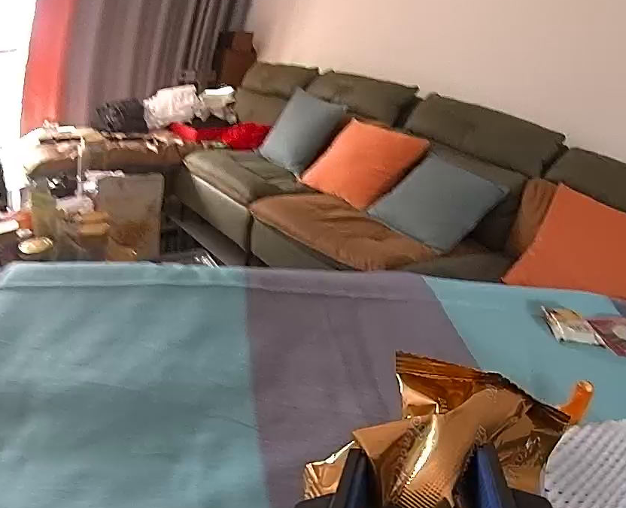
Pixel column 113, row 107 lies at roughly 125.6 inches from the camera.
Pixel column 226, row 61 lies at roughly 164.4 inches from the camera.
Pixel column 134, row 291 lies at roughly 12.5 inches from the camera.
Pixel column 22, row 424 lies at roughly 7.5 inches from the camera.
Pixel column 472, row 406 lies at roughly 4.3 inches from the camera.
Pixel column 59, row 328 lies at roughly 10.4 inches from the camera.
